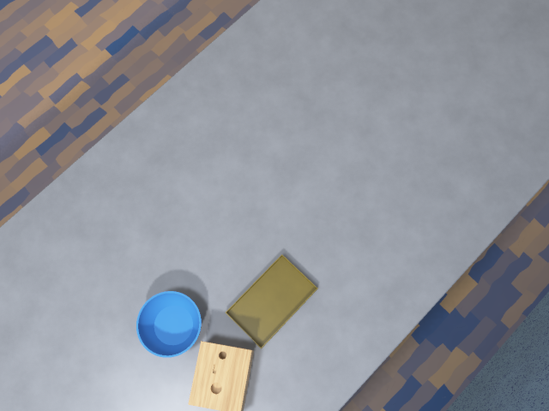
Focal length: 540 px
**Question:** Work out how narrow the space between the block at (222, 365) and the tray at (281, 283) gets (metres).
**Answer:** 0.011

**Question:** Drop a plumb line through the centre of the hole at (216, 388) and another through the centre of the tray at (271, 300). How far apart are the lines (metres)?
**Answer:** 0.174

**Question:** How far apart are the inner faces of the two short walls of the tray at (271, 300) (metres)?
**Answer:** 0.145

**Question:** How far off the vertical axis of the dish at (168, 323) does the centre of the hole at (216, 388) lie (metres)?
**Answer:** 0.138

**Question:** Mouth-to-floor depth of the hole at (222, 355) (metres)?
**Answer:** 0.019

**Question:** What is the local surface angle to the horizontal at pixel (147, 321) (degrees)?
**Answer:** 61

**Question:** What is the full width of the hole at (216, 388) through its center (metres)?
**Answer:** 0.019

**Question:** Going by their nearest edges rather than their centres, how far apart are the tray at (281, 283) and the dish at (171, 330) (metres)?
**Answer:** 0.046

